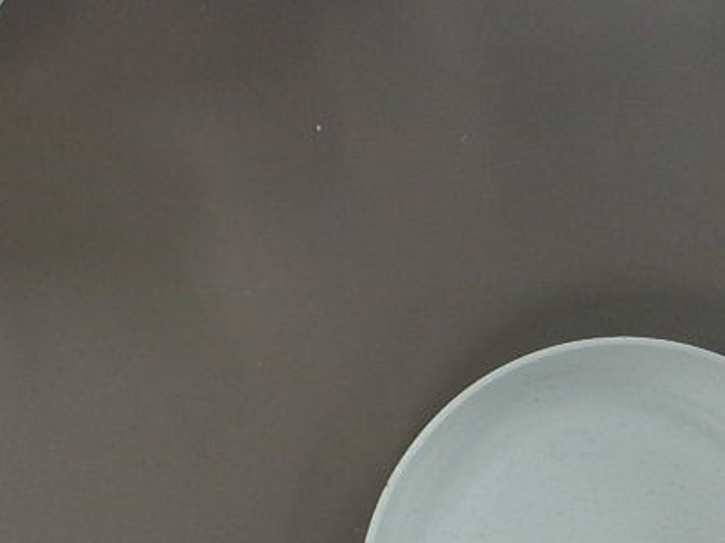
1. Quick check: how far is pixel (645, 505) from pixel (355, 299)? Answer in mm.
They're about 140 millimeters apart.
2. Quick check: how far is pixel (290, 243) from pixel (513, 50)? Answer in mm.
They're about 123 millimeters apart.
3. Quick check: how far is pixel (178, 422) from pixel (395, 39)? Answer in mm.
They're about 182 millimeters apart.
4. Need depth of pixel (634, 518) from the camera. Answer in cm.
I'd say 34.6 centimeters.
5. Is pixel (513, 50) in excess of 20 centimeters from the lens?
yes
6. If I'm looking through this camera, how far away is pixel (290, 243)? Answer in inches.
Depth: 13.8 inches.
